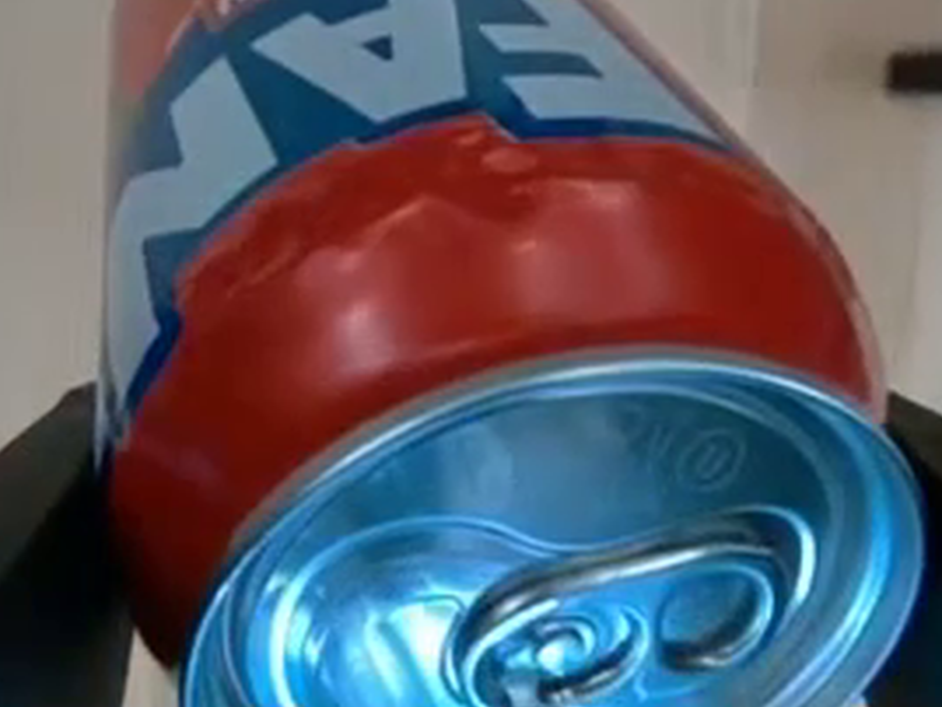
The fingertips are 16 cm off the tabletop.
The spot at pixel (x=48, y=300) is 0 cm above the tabletop.
